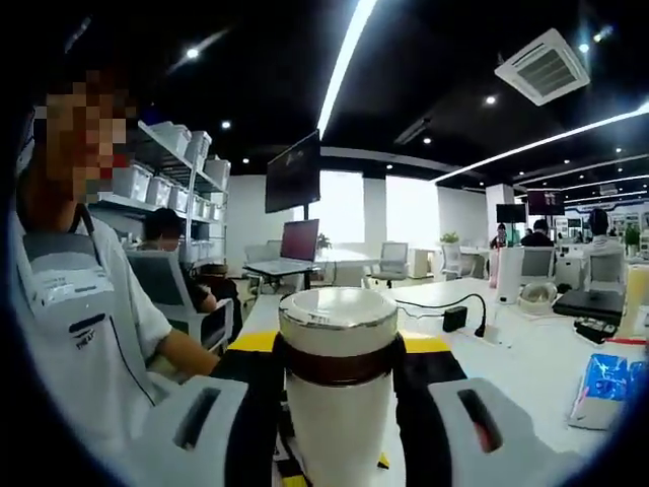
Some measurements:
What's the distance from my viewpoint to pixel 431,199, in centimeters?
532.2
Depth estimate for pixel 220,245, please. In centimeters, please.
334.0
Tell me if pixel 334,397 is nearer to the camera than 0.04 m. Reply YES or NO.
NO
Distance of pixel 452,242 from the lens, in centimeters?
355.0
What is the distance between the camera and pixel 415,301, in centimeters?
76.4
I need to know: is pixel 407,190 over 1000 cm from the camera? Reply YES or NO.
NO
